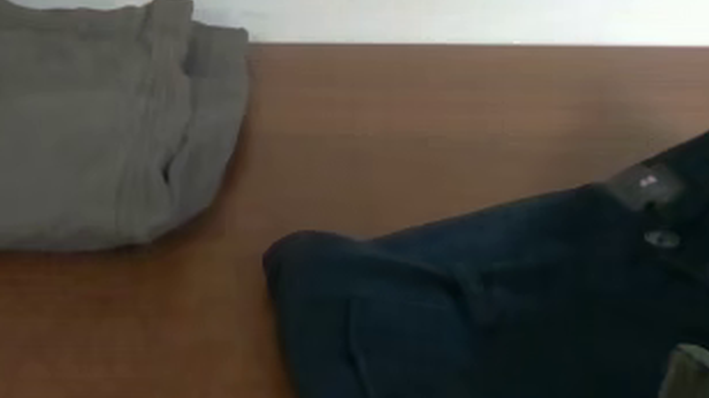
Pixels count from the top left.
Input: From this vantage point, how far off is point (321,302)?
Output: about 0.333 metres
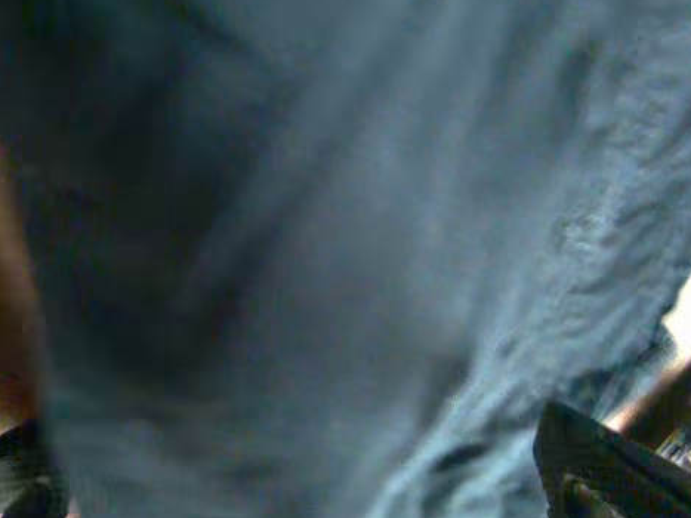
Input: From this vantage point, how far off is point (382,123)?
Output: about 0.110 metres
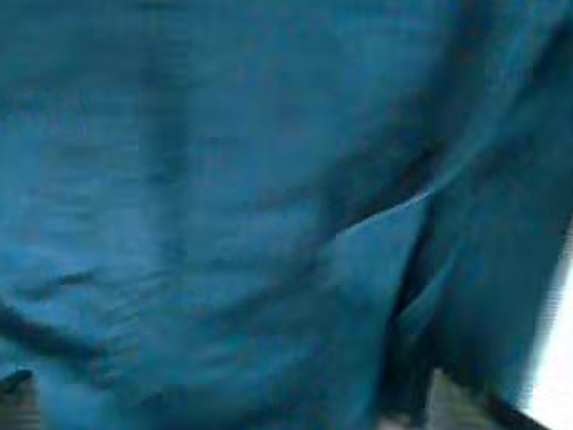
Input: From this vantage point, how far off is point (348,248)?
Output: about 0.258 metres
